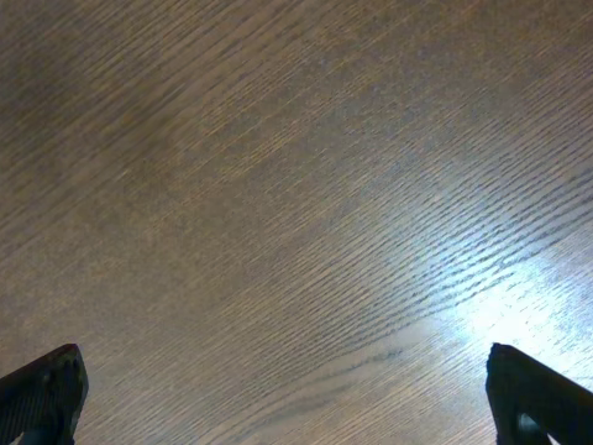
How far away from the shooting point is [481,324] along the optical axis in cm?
23.2

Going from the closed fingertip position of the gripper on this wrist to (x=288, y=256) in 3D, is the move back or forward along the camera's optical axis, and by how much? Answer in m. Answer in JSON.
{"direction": "forward", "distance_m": 0.118}

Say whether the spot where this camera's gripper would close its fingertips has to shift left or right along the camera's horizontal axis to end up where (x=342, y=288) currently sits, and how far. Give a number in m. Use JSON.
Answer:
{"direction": "right", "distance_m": 0.030}

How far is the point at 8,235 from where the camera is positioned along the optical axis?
0.195 meters

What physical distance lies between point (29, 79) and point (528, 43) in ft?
0.801

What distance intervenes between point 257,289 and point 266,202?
4.8 cm

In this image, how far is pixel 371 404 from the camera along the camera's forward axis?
0.773ft

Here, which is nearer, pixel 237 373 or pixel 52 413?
pixel 52 413

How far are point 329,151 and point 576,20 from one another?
0.457 ft

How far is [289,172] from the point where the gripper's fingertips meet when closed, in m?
0.125

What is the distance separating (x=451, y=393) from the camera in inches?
9.43

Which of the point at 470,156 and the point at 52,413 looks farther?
the point at 470,156

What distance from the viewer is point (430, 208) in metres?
0.216

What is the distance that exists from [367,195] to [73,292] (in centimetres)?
16.2

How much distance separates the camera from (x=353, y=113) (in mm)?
202

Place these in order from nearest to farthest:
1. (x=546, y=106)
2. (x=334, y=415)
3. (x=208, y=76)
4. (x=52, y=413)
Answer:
(x=52, y=413) → (x=208, y=76) → (x=546, y=106) → (x=334, y=415)

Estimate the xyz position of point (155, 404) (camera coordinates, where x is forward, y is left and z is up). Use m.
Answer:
(0.221, 0.080, -0.103)

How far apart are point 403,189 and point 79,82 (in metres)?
0.169

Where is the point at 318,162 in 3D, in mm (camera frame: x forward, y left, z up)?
(205, -11, 30)

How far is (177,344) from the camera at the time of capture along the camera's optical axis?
0.708 feet

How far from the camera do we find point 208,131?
0.196 meters

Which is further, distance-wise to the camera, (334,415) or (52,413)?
(334,415)

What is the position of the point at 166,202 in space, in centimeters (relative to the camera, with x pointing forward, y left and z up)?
(20.0, 6.6, 1.0)

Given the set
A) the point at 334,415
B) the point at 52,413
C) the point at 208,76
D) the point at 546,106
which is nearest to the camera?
the point at 52,413

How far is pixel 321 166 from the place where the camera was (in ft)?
0.673

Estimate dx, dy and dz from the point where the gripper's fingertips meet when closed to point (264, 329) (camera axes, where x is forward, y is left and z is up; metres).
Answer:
(0.125, 0.013, -0.024)

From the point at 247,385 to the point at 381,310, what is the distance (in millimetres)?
86
